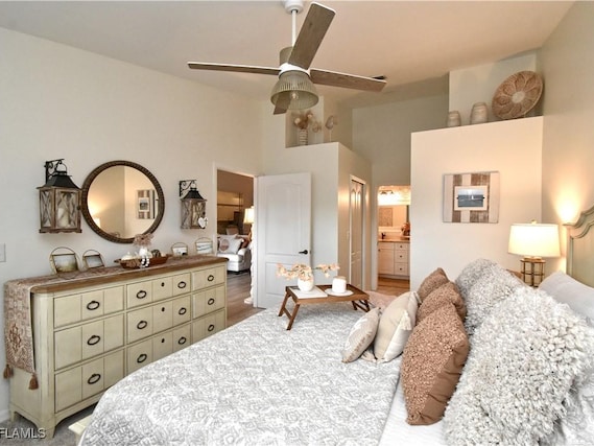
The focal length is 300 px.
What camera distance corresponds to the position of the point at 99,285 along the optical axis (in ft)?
7.11

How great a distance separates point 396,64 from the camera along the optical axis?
3227 millimetres

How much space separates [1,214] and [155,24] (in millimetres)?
1789

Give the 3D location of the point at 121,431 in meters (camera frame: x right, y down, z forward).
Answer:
(-0.65, 0.78, 1.15)

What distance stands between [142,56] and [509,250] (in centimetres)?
368

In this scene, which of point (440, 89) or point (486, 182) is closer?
point (486, 182)

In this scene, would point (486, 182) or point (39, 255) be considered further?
point (486, 182)

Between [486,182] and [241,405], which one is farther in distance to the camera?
[486,182]

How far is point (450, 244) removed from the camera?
332 centimetres

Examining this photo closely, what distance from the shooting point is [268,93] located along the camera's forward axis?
4.02 meters

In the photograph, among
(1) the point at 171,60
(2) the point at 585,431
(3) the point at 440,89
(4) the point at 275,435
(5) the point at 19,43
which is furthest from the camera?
(3) the point at 440,89

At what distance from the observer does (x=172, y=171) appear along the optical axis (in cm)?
330

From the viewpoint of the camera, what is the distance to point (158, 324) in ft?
8.40

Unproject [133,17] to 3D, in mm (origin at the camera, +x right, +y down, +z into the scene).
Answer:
(-1224, -1542, 2318)

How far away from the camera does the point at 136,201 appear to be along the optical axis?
9.81 ft

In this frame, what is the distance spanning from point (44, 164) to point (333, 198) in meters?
2.98

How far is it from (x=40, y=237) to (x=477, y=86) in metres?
4.48

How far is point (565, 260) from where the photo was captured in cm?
226

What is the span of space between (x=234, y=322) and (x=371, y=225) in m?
2.87

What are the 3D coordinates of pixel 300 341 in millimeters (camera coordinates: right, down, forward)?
(20, 659, 1692)

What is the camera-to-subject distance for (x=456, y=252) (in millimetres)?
3281

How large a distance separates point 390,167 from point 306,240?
2.21m

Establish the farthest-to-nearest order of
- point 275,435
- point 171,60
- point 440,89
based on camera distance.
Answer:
1. point 440,89
2. point 171,60
3. point 275,435
